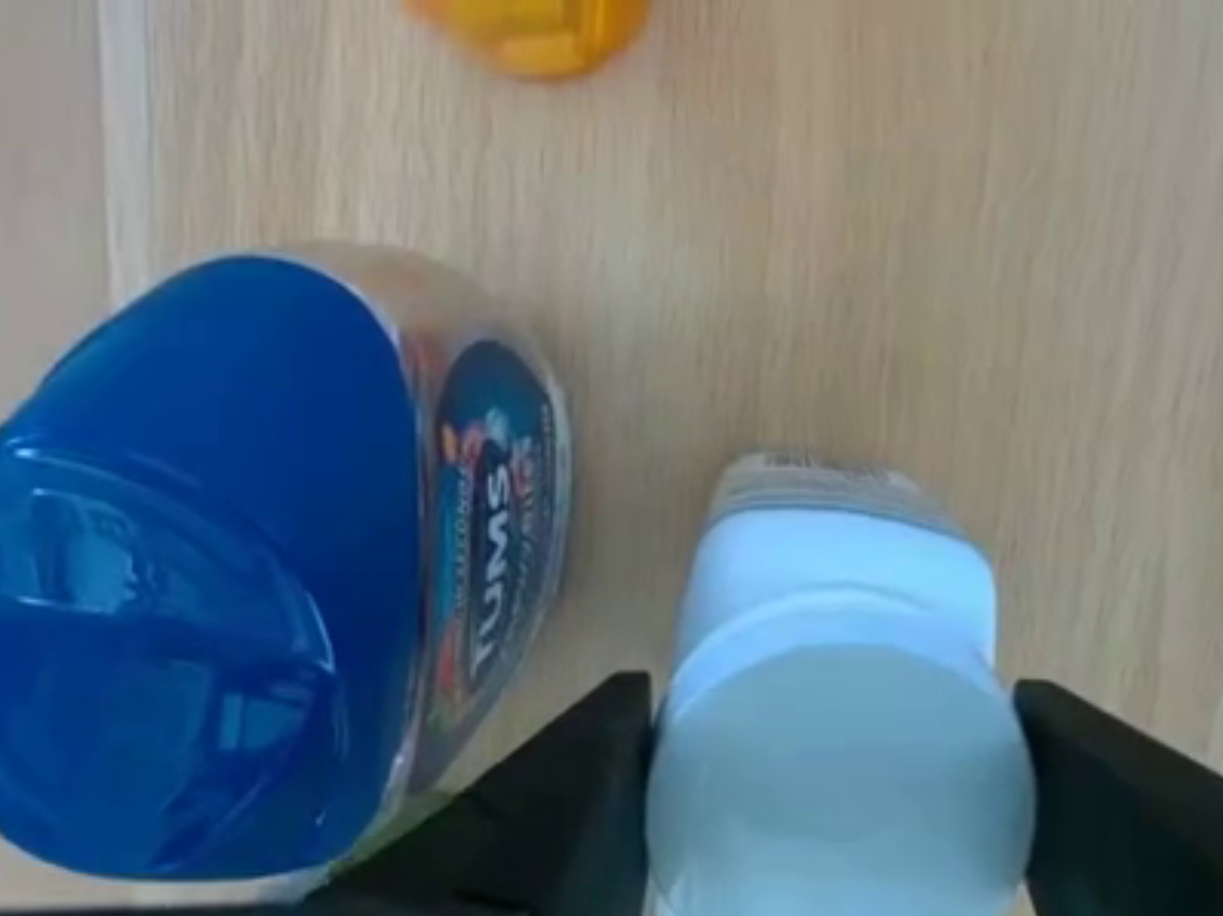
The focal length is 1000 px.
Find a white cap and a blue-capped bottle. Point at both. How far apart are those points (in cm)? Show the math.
White cap: at (840, 831), depth ≈ 9.9 cm
Blue-capped bottle: at (265, 493), depth ≈ 9.1 cm
Gap across the image ≈ 6.3 cm
Depth gap = 9.9 − 9.1 = 0.8 cm
Distance = √(gap across the image² + depth gap²) = √(6.3² + 0.8²) = 6.4 cm
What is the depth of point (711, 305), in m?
0.171
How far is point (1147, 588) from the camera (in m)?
0.177
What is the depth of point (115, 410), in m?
0.089
